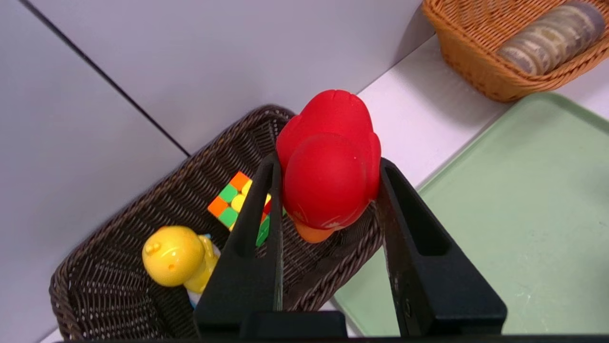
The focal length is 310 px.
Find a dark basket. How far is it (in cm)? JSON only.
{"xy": [111, 304], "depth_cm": 31.7}
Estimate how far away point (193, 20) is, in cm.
23.6
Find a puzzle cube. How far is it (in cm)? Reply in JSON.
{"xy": [225, 206], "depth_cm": 33.4}
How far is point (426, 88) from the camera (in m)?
0.441
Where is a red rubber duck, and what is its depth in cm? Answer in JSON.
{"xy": [324, 161], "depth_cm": 10.2}
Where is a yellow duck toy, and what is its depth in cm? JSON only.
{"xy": [178, 256], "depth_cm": 26.5}
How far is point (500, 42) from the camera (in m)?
0.440
